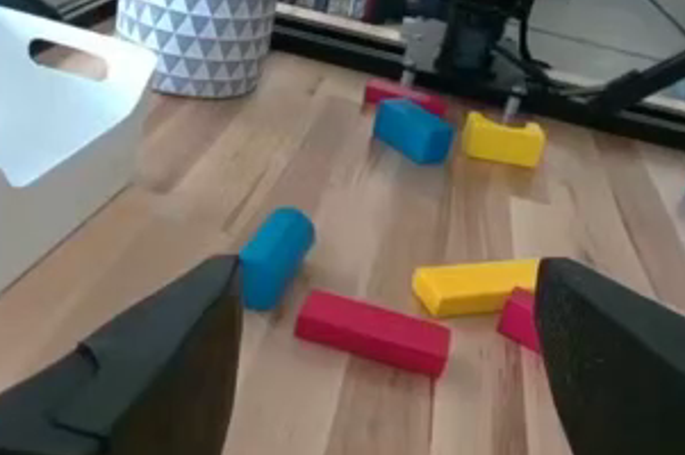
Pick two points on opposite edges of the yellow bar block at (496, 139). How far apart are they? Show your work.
Physical size ≈ 6.4 cm
Endpoints: (465, 133), (541, 148)
Apparent size = √((541 - 465)² + (148 - 133)²) = 77 px
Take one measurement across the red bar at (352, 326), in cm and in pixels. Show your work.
Physical size ≈ 7.5 cm
Endpoints: (301, 311), (447, 354)
Apparent size = √((447 - 301)² + (354 - 311)²) = 152 px
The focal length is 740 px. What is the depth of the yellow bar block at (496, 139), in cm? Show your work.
Distance = focal length · physical size / apparent size = 740 · 6.4 / 77 = 61.5 cm
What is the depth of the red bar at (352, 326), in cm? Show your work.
Distance = focal length · physical size / apparent size = 740 · 7.5 / 152 = 36.5 cm
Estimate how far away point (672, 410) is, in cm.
7.4
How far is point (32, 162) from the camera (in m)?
0.469
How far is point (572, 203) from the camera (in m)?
0.572
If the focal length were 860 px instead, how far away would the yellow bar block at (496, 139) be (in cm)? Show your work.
Distance = focal length · physical size / apparent size = 860 · 6.4 / 77 = 71.5 cm
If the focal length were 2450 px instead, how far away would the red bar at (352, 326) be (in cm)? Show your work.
Distance = focal length · physical size / apparent size = 2450 · 7.5 / 152 = 120.9 cm
